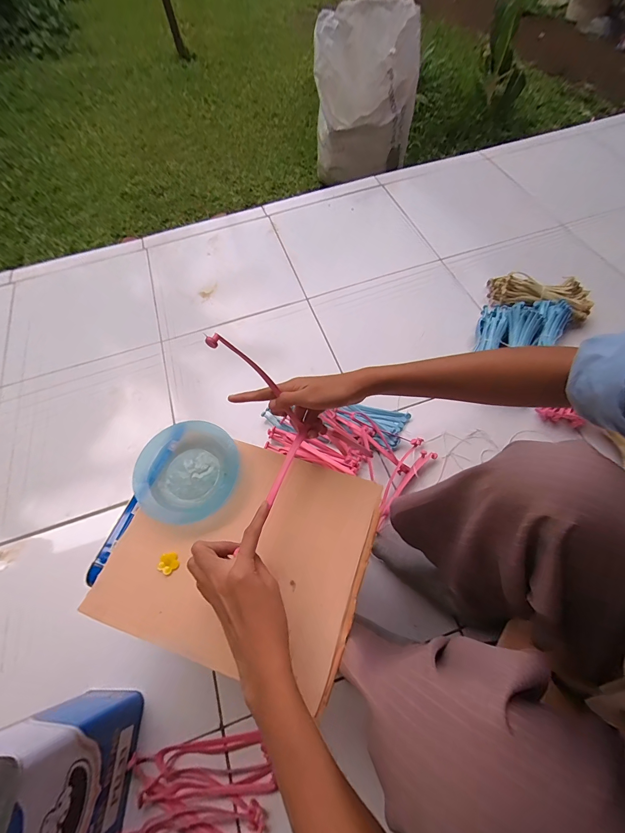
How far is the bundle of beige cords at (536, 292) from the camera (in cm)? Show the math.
Edges: (487, 281), (592, 306)
Physical span ≈ 26.4 cm
Apparent span = √((592 - 487)² + (306 - 281)²) = 108 px
Focal length ≈ 340 px
Distance = focal length · physical span / apparent span = 340 · 26.4 / 108 = 83.1 cm
